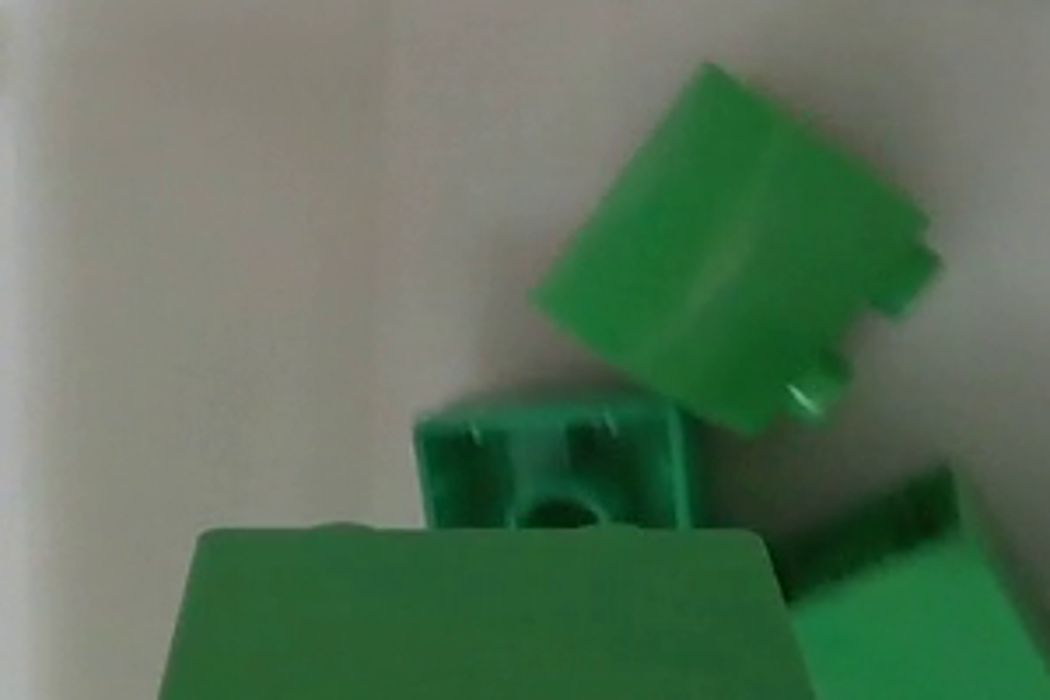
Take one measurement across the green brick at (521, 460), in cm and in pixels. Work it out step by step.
Physical size: about 3.2 cm
Opposite edges: (418, 460), (698, 460)
Apparent size = 698 - 418 = 280 px
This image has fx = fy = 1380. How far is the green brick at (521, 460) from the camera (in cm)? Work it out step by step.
Distance from the camera = focal length * physical size / apparent size = 1380 * 3.2 / 280 = 15.8 cm
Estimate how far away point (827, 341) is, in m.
0.144
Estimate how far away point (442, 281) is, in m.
0.182
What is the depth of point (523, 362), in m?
0.180
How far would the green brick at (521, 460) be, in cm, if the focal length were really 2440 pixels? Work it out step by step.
Distance from the camera = focal length * physical size / apparent size = 2440 * 3.2 / 280 = 27.9 cm
